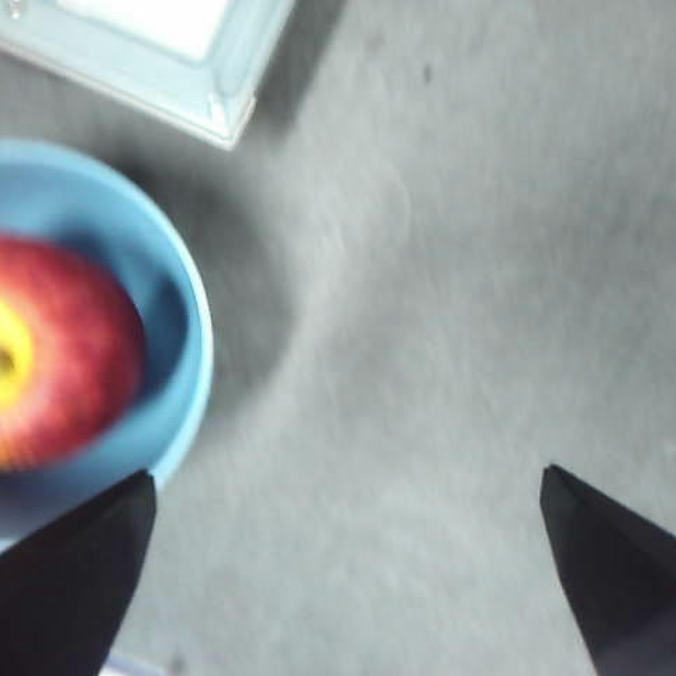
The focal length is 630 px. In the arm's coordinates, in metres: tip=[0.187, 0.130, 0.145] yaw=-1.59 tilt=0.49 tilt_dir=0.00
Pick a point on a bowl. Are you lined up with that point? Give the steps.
Bowl: at (175, 296)
Going straight down, the gripper lands at: (350, 449)
Offset right in the image ≈ -0.063 m
Offset up in the image ≈ 0.055 m
Image right, in the arm's axes = (cos(yaw), sin(yaw)) = (cos(-1.59), sin(-1.59)) = (-0.019, -1.000)
Image up, in the arm's axes = (-sin(yaw), cos(yaw)) = (1.000, -0.019)
Move = offset right * image right + offset up * image up = -0.063 * (-0.019, -1.000) + 0.055 * (1.000, -0.019) = (0.056, 0.062) m
Goal = tip + move = (0.187, 0.130) + (0.056, 0.062) = (0.243, 0.192) m
Distance to move = sqrt(0.056^2 + 0.062^2) = 0.084 m
Lined up (within 0.02 m)? 0.084 >= 0.02, so no
